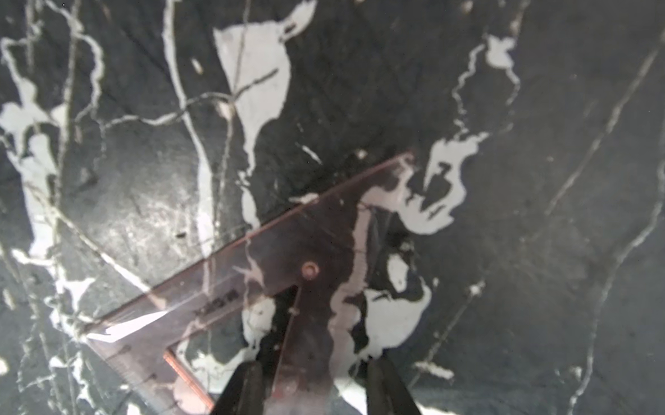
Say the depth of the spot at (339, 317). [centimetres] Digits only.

9.6

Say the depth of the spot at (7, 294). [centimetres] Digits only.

9.2

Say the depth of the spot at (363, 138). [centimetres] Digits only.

7.8

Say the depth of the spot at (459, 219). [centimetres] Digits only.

8.8

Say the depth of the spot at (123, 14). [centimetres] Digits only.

6.6

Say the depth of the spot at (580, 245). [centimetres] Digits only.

9.3

